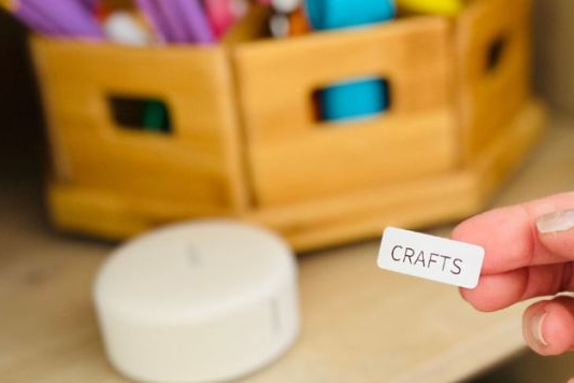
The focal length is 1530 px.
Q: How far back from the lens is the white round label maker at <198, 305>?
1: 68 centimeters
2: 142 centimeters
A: 1
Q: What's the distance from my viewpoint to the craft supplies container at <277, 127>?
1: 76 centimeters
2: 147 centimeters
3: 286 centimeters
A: 1
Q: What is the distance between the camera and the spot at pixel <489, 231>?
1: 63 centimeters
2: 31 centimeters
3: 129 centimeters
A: 1
